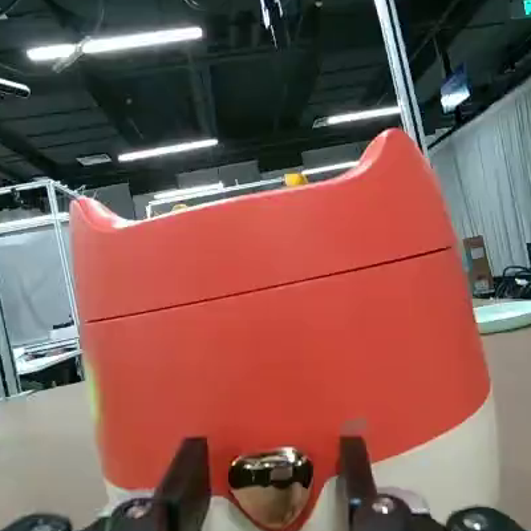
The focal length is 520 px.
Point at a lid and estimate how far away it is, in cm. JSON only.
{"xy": [256, 234], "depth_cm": 15.9}
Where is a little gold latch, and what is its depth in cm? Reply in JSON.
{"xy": [272, 478], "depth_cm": 15.0}
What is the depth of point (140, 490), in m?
0.174
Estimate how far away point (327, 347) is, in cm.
15.9
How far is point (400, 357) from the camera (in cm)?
16.8
